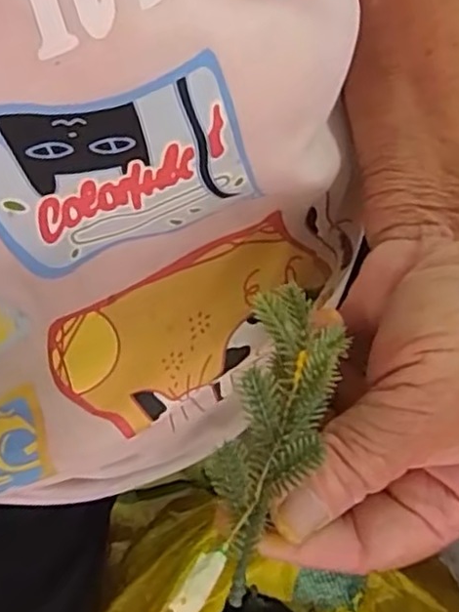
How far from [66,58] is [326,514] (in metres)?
0.142

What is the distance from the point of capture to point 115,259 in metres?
0.241

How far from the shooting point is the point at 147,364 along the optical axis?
272 millimetres

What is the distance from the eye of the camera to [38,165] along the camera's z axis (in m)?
0.190

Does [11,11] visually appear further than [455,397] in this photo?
No

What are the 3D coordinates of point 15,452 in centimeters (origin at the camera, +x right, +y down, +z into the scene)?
(-8.1, 5.5, 25.9)

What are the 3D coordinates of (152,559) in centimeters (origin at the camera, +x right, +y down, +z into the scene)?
(-5.2, 17.1, 46.3)

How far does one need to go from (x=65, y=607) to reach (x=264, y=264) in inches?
11.49

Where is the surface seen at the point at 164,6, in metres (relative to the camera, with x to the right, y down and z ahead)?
(-0.016, -0.072, 0.165)

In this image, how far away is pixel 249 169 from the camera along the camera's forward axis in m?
0.213

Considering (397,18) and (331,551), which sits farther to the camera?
(397,18)

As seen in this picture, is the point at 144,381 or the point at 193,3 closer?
the point at 193,3

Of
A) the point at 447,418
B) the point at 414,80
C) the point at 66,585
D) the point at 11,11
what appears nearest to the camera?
the point at 11,11

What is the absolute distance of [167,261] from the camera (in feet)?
0.823

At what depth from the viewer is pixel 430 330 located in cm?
19.3

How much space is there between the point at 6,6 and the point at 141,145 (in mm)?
55

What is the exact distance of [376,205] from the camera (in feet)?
0.795

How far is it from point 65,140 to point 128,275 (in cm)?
7.3

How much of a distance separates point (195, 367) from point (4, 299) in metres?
0.089

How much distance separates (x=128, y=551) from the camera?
479 mm

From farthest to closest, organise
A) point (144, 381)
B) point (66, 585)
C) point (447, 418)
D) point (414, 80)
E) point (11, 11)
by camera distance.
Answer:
point (66, 585) > point (144, 381) > point (414, 80) > point (447, 418) > point (11, 11)

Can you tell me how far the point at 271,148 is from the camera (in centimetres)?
21.1

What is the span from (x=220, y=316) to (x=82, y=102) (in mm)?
121
